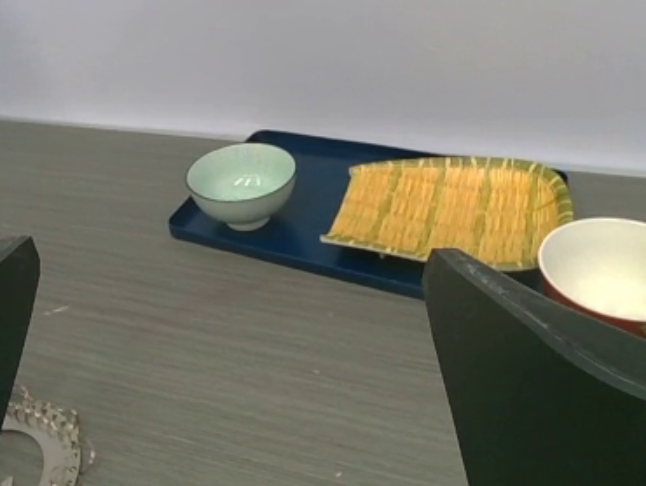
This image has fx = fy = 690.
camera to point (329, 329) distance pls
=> 58.3 centimeters
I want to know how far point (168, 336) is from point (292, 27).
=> 38.5 centimeters
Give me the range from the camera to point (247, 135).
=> 86.3 centimeters
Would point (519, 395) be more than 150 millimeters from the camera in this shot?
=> no
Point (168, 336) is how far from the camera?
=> 58.6 centimeters
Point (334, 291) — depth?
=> 62.0 centimeters
